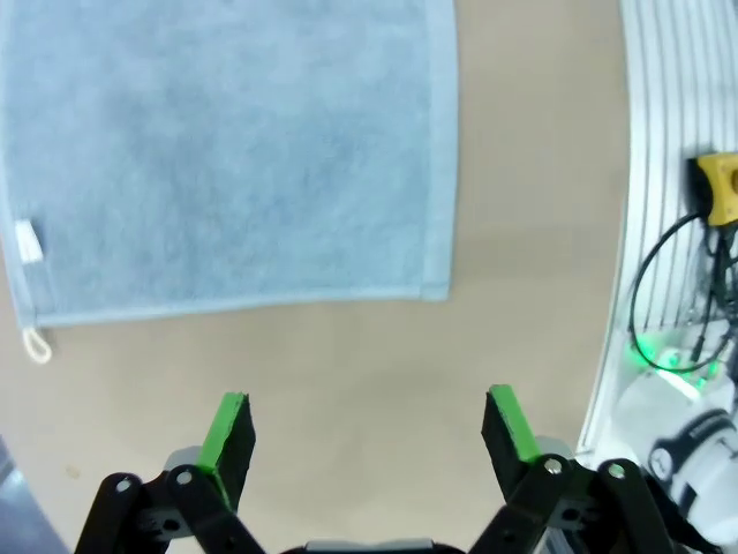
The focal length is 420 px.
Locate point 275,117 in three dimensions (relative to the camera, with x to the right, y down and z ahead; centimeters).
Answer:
(-5.6, -10.1, 23.5)

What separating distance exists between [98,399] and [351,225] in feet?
0.842

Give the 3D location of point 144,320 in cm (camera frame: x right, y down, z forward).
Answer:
(-16.1, 2.6, 27.2)

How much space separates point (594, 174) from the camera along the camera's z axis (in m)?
0.254

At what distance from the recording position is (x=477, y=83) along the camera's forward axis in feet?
0.768

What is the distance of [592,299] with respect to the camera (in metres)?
0.284

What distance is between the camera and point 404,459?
32.0cm

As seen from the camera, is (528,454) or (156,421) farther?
(156,421)

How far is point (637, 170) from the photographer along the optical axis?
1.292 feet

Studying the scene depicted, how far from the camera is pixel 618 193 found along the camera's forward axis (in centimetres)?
25.9

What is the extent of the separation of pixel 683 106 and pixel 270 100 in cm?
47.2

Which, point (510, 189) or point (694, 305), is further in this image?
point (694, 305)

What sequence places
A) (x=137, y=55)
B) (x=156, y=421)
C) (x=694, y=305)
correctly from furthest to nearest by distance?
(x=694, y=305), (x=156, y=421), (x=137, y=55)

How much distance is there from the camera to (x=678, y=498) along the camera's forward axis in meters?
0.341

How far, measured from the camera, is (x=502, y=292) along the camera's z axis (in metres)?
0.278

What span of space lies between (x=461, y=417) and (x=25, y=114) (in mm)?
410

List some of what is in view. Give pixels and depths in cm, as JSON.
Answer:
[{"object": "towel", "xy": [230, 151], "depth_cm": 24.0}]

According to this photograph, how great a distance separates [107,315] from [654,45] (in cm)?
60.9
